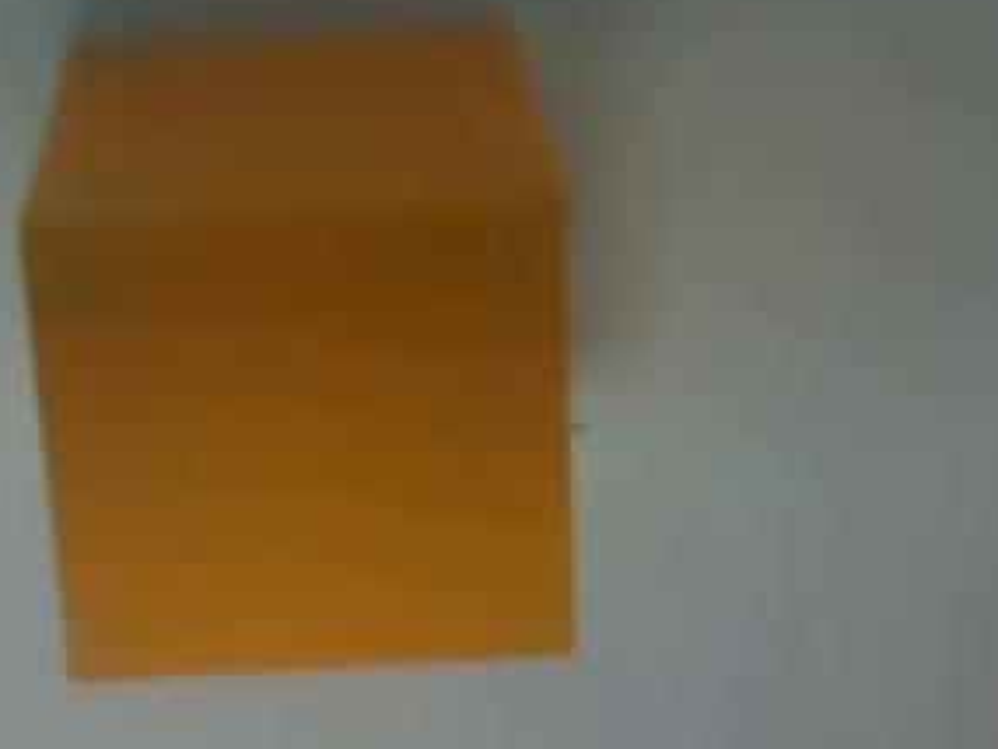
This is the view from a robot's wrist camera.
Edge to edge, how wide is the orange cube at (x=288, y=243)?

Maybe 0.039 meters.

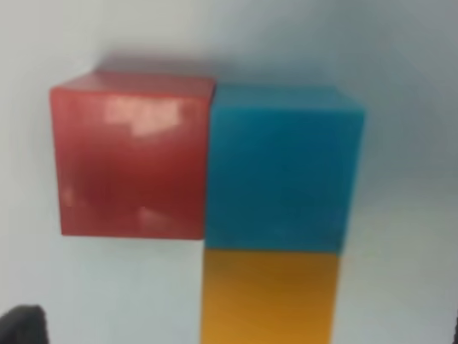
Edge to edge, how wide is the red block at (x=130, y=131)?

Maybe 0.038 meters.

